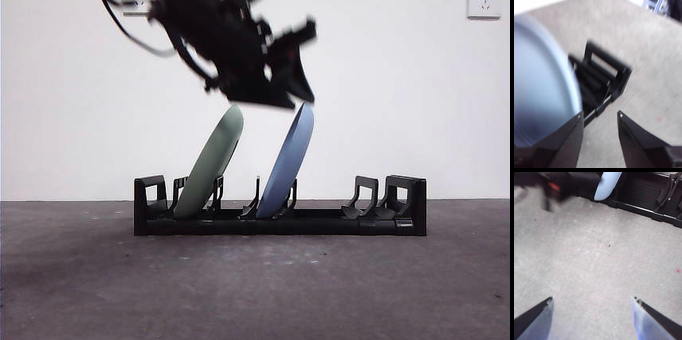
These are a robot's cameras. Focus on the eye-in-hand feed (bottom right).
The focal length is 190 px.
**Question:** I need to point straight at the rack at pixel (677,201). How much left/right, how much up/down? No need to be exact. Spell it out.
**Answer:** right one hundred ninety millimetres; up forty-seven millimetres

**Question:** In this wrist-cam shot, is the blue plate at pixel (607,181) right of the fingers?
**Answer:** yep

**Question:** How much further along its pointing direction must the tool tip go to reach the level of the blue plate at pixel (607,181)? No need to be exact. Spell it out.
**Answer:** two hundred eighty-seven millimetres

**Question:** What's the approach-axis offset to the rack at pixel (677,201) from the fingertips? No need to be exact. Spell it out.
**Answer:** three hundred fifty-three millimetres

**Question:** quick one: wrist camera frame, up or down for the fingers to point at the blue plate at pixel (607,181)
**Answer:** up

